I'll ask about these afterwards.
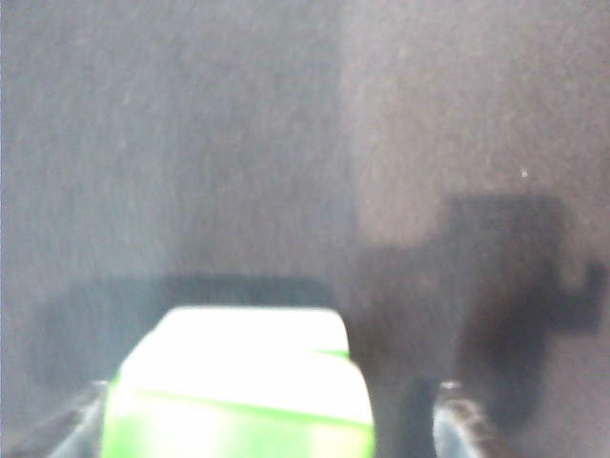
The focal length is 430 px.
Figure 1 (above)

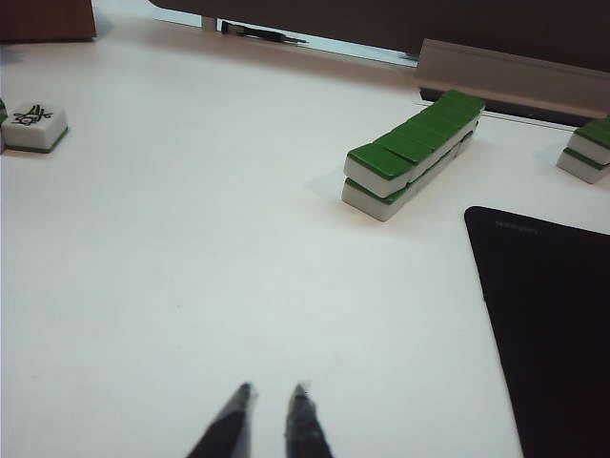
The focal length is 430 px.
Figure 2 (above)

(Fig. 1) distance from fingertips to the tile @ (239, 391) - 0.9 inches
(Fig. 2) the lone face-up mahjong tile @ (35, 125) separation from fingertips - 13.6 inches
